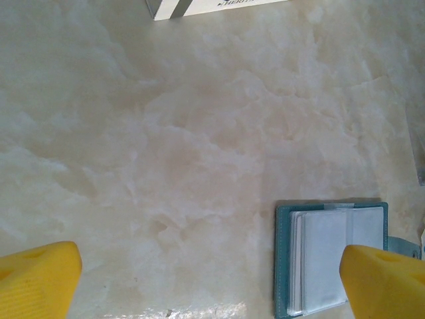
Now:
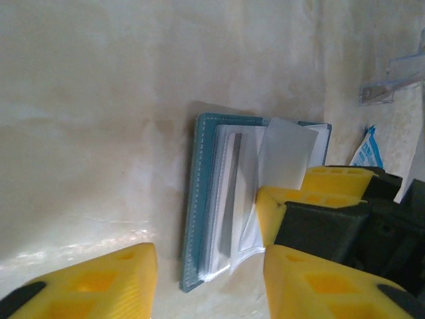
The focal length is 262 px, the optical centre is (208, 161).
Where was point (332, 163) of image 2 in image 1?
[400, 234]
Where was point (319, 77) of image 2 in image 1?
[369, 170]
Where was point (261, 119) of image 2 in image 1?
[322, 205]
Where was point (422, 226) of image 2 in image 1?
out of view
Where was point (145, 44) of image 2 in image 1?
[253, 175]
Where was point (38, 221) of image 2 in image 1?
[208, 262]
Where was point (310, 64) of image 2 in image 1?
[358, 163]
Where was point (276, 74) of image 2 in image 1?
[331, 174]
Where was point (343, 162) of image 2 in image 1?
[415, 233]
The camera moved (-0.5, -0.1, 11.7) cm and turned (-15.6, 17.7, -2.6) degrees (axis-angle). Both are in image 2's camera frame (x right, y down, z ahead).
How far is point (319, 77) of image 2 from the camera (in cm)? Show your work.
In image 1: (369, 170)
Lens distortion: small
With the camera's turn undone = (369, 170) rotated by (15.6, -17.7, 2.6) degrees = (276, 105)
Parallax in x = 276 - 319 = -43 px
Pixels from centre = 276 - 208 = 68 px
Depth = (focal length × move right - pixels from centre × move ahead) / parallax = (262 × (-0.5) - 68 × 11.7) / (-43) = (-131 - 795.6) / (-43) = -926.6 / (-43) = 21.5 cm
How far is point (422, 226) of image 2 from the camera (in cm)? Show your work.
In image 1: out of view, so can't triangulate
Estimated depth ≈ 11.0 cm
